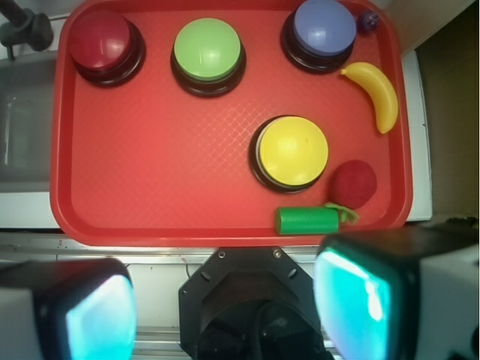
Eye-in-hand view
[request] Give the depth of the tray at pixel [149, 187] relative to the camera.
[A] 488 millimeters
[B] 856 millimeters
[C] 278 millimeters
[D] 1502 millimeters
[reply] [C]
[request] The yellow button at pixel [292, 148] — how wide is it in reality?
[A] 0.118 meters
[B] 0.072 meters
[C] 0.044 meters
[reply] [B]
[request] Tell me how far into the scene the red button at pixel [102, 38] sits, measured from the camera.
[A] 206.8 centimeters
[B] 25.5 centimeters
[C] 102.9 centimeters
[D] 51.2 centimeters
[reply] [B]
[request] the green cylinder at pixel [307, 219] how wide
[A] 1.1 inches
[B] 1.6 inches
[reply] [A]
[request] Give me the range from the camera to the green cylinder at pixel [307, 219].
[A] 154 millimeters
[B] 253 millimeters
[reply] [B]
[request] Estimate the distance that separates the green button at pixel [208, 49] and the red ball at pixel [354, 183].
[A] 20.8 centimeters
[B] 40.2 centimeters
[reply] [A]
